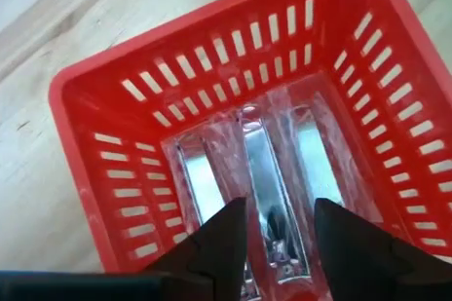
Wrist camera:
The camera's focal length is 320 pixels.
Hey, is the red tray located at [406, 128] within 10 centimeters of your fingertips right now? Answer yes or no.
Yes

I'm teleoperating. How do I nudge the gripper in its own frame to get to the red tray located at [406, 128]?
Right 4.4 centimeters; up 2.8 centimeters; forward 1.2 centimeters

